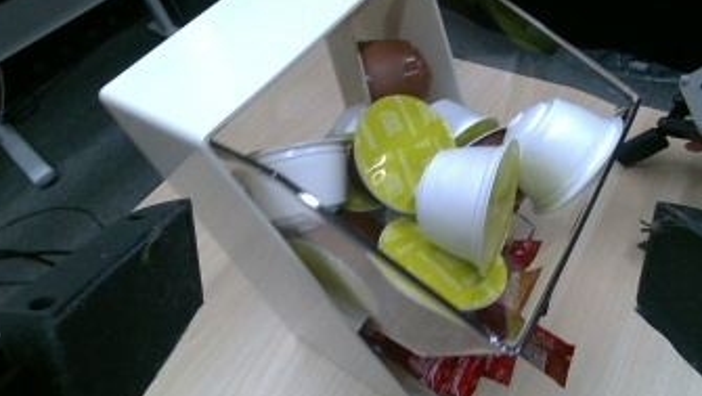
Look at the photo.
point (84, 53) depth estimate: 84.5 inches
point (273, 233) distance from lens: 7.1 inches
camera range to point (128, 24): 88.1 inches
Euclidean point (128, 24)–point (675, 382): 99.4 inches
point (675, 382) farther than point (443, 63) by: 2.0 inches
